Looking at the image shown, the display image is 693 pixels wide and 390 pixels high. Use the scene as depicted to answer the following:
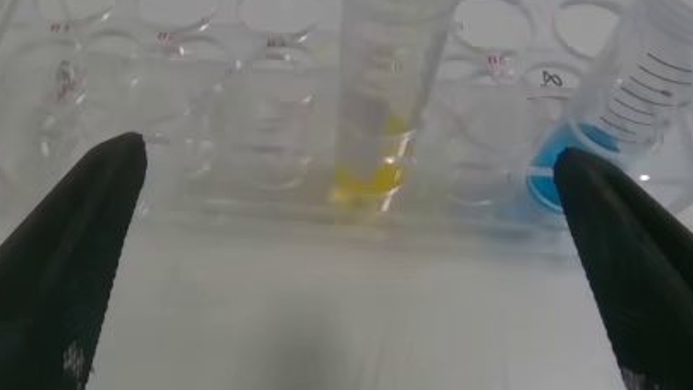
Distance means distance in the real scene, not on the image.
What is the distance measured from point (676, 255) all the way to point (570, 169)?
2.9cm

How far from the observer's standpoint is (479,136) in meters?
0.248

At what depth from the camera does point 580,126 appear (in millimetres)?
185

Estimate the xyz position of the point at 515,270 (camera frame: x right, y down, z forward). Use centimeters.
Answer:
(6.7, 3.0, 23.0)

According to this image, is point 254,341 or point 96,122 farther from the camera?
point 96,122

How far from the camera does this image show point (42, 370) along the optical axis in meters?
0.072

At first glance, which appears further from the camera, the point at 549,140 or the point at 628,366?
the point at 549,140

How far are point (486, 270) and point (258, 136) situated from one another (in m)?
0.110

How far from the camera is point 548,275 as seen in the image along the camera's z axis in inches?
9.07

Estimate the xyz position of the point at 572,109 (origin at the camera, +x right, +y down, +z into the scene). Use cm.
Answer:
(7.5, -2.9, 19.1)

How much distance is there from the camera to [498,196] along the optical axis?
239 millimetres

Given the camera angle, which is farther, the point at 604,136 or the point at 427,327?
the point at 427,327

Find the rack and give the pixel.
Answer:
(271,109)

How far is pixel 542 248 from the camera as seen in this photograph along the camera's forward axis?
0.235 m

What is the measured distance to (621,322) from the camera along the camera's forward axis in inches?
3.78

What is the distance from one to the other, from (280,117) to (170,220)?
0.066m

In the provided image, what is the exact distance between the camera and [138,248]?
8.68 inches

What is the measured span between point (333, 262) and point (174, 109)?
0.101m
